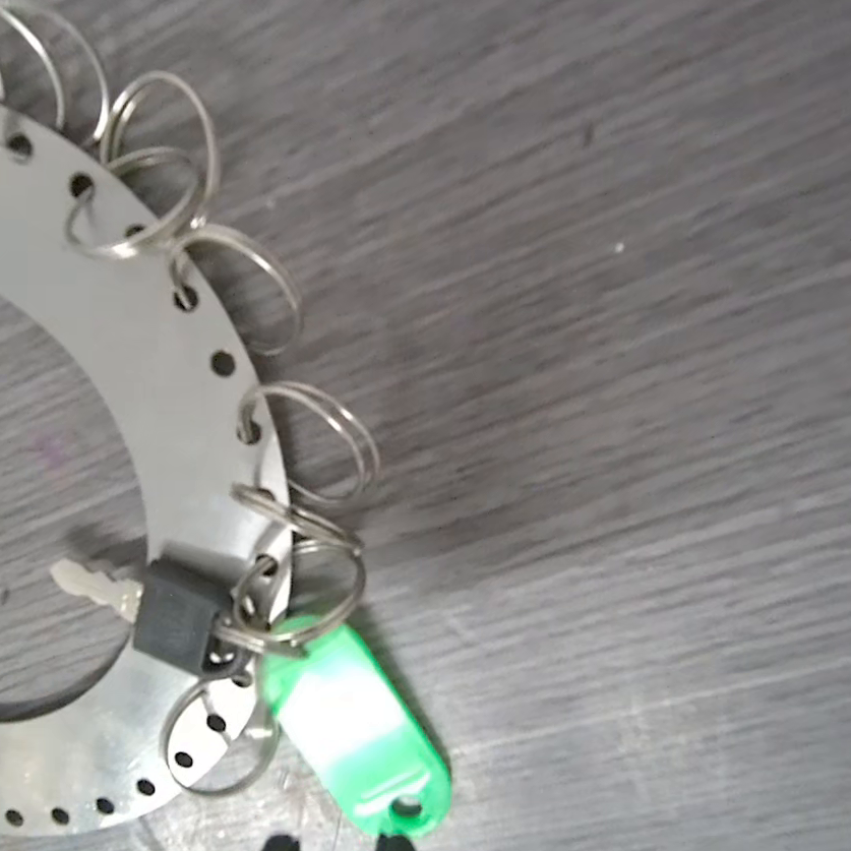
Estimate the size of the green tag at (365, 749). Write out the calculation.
Physical span ≈ 4.1 cm
Opposite edges: (303, 656), (422, 834)
Apparent span = sqrt((422 - 303)^2 + (834 - 656)^2) = 214 px
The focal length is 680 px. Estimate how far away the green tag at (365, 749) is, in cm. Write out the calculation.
Distance = focal length * physical span / apparent span = 680 * 4.1 / 214 = 13.0 cm
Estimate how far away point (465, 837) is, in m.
0.133
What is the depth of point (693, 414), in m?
0.107
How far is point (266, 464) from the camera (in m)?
0.120
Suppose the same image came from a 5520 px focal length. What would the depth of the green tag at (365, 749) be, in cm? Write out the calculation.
Distance = focal length * physical span / apparent span = 5520 * 4.1 / 214 = 105.8 cm
